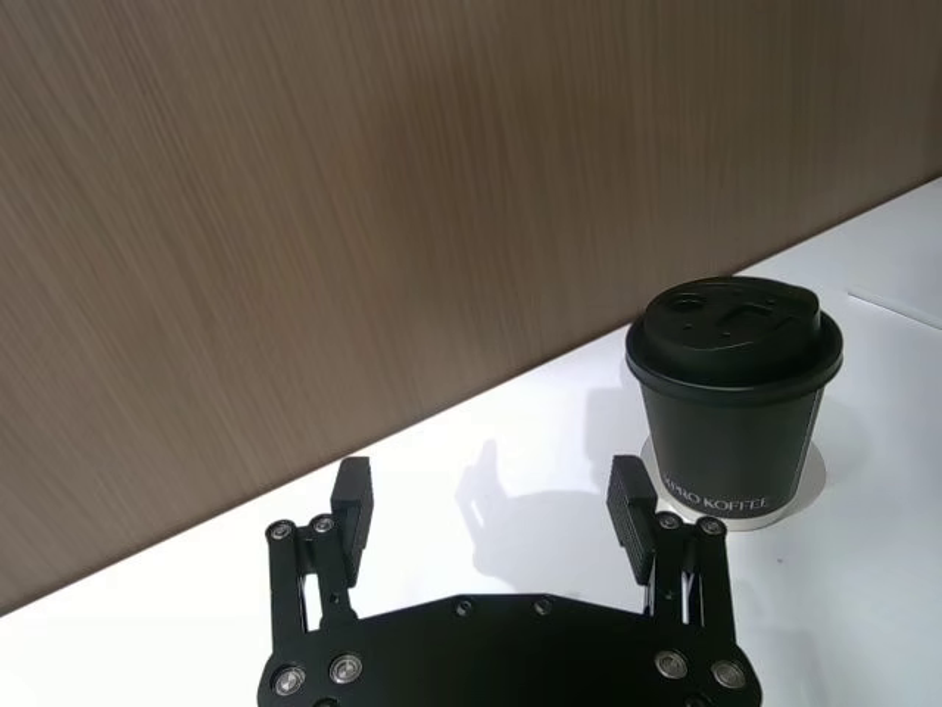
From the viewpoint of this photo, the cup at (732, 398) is 22.4 cm away.
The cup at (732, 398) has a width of 8.7 cm.
